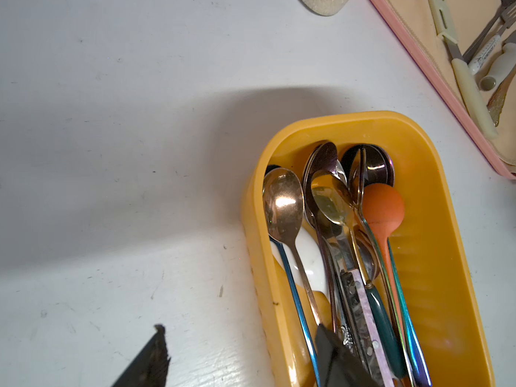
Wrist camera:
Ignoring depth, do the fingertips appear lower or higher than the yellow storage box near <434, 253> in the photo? In the photo, the fingertips appear lower than the yellow storage box near <434, 253>.
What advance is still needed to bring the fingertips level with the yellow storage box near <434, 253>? It's 4.1 in.
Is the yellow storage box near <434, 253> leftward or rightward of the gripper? The yellow storage box near <434, 253>? right.
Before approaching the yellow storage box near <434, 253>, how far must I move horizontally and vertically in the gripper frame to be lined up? Go 6.3 in to the right and 1.7 in down.
